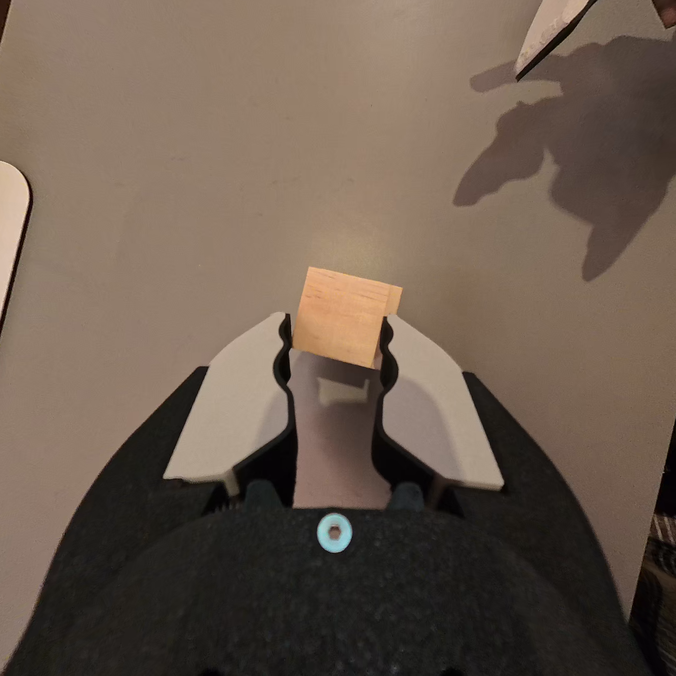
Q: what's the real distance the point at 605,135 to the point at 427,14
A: Approx. 16.3 cm
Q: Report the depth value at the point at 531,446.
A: Approx. 6.9 cm
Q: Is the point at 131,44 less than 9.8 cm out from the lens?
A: Nope
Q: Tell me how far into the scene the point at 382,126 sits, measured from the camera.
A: Approx. 21.9 cm
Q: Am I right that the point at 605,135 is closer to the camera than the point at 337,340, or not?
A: Nope
